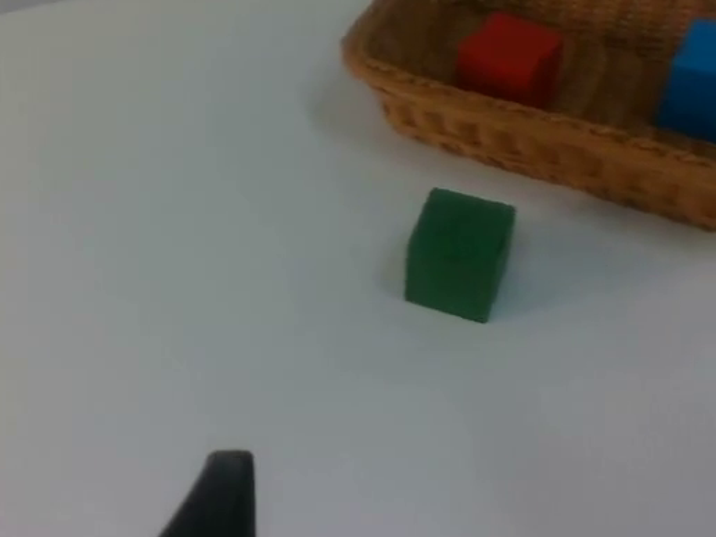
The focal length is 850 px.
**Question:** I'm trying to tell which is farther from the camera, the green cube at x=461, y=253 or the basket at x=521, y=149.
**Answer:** the basket

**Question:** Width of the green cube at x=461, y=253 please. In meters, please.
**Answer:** 0.051 metres

